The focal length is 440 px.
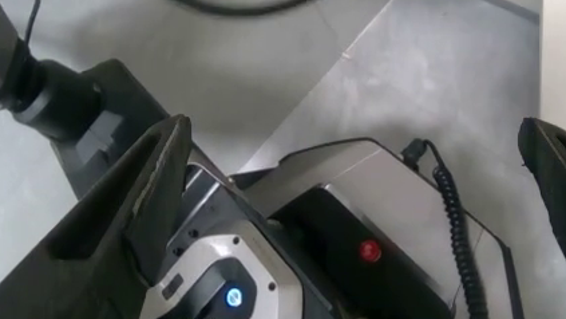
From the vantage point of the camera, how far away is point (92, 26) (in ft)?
2.171

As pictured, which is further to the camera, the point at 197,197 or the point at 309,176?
the point at 309,176

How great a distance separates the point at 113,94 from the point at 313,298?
341mm

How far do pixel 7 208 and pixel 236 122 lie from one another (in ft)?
1.375

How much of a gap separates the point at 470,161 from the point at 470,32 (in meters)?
0.269

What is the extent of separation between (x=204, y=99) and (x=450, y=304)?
56.5cm

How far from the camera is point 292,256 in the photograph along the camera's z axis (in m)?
0.421

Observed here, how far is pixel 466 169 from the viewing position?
0.789 metres

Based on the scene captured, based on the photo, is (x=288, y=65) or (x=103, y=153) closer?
(x=103, y=153)

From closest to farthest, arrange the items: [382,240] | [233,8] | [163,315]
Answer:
[163,315] < [382,240] < [233,8]

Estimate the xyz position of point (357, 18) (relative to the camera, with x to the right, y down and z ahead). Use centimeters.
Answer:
(16.5, -30.9, 93.4)

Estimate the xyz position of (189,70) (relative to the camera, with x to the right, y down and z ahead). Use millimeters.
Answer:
(-164, -159, 793)

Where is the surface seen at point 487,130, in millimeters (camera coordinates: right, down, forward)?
(384, -53, 784)

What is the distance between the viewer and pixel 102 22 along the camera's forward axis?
2.184ft

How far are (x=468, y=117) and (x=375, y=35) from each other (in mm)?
290

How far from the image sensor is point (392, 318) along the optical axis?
53.5 cm

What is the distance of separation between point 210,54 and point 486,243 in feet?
1.812

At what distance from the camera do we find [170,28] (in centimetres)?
72.7

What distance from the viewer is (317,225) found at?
61.1cm

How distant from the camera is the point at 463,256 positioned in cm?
51.7

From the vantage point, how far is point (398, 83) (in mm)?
907

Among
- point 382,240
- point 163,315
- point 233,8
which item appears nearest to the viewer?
point 163,315
